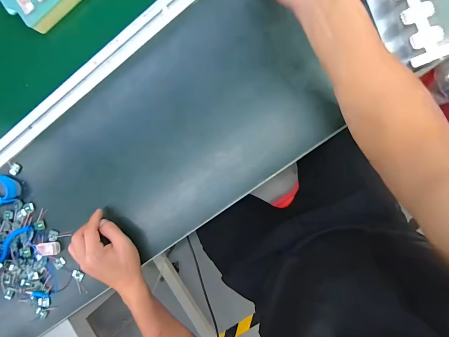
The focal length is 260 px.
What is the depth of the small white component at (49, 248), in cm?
45.5
